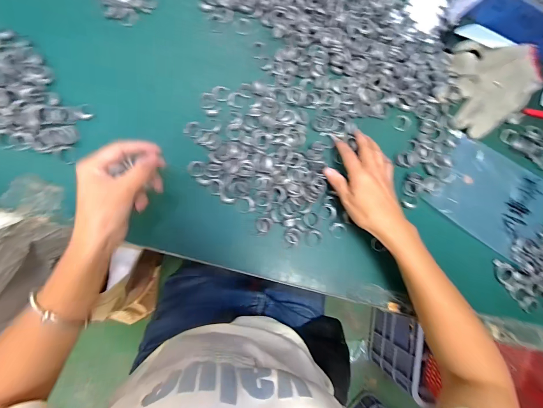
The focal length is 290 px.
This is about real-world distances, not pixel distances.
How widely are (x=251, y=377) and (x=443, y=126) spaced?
0.443m

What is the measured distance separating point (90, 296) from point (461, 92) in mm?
590

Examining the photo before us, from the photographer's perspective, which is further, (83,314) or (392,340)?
(392,340)

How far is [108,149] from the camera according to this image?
0.999 ft

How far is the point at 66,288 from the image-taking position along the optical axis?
0.287 m

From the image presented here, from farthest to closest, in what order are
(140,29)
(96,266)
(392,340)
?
(392,340) → (140,29) → (96,266)

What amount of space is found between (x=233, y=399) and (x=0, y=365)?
229mm

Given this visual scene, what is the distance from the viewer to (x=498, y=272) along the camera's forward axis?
431mm

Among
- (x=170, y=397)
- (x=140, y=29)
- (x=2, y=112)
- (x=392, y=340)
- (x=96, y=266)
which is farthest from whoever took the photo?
(x=392, y=340)

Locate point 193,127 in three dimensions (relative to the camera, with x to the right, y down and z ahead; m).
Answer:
(-0.108, -0.105, 0.400)

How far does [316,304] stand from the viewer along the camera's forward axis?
0.576m

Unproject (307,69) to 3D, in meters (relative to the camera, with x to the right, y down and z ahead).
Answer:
(0.053, -0.201, 0.434)

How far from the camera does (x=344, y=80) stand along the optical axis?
0.439 meters

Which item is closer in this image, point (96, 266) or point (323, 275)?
point (96, 266)

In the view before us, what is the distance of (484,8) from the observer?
0.457 m

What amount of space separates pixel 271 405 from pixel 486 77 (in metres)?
0.567

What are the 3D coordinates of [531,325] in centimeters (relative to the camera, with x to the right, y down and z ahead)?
(38.8, 18.1, 43.2)

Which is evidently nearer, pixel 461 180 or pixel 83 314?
pixel 83 314

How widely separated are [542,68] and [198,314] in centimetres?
71.4

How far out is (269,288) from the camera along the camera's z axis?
1.887 ft

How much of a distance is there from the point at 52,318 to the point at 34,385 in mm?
81

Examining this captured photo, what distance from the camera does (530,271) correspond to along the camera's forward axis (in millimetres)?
426

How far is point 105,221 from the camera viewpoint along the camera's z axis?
29.0 cm
